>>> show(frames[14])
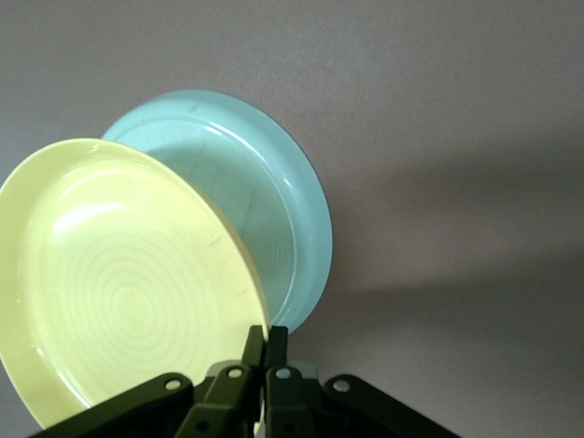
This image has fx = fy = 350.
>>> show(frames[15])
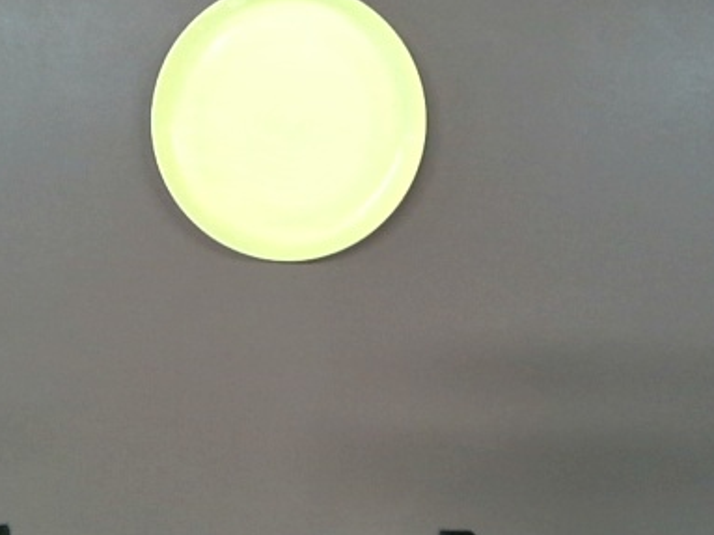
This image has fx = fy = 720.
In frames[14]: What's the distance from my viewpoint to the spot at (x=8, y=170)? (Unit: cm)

It's roughly 28.3 centimeters from the lens.

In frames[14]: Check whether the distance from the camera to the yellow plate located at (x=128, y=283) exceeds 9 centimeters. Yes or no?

Yes

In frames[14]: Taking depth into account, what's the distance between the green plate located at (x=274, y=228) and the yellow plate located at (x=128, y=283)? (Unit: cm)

About 8.5 centimeters apart.

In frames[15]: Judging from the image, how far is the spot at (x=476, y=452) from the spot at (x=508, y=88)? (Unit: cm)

It's about 26.0 centimeters.

